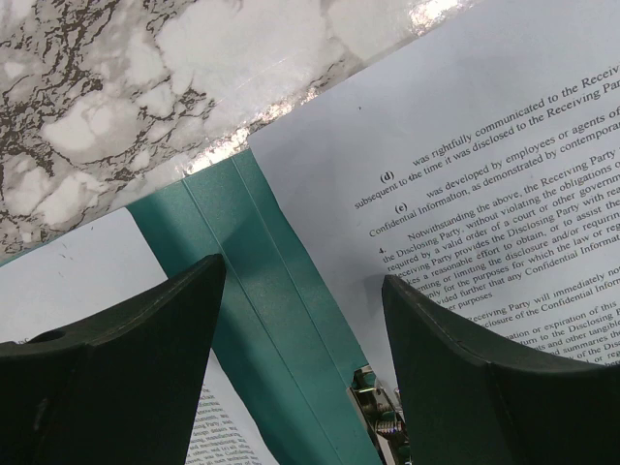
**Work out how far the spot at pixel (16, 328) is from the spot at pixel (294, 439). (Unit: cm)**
14.6 cm

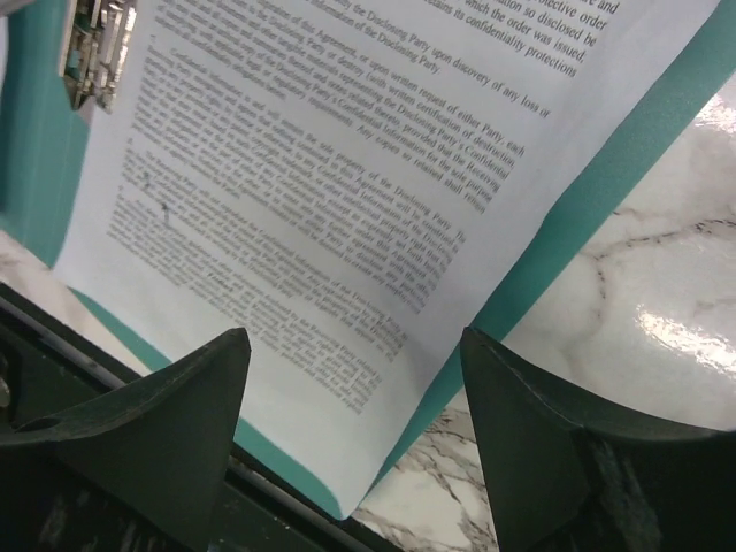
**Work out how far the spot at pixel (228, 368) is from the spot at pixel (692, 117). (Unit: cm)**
15.3 cm

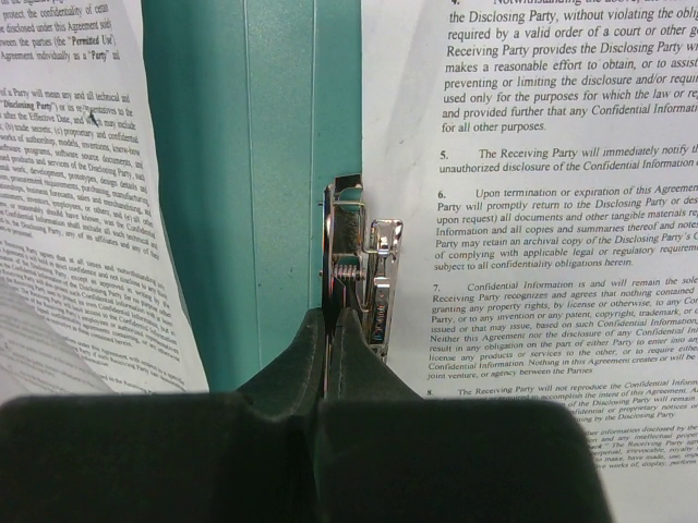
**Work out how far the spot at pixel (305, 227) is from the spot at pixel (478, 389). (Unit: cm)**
9.9 cm

